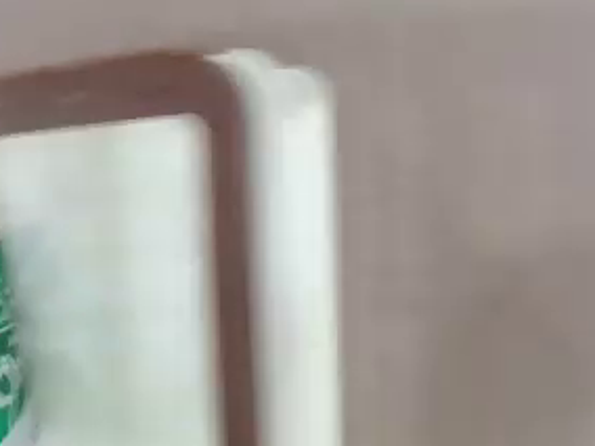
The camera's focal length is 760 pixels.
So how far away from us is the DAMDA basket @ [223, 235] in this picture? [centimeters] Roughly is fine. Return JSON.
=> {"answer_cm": 18}
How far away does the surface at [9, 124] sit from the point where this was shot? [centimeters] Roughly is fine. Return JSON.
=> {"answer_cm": 18}
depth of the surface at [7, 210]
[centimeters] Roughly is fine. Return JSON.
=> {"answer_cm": 40}
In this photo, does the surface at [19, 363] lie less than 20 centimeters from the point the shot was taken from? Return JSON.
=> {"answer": false}
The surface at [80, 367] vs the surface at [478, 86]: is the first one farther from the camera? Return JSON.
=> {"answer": true}
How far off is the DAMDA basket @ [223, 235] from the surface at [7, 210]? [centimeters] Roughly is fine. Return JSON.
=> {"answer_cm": 27}
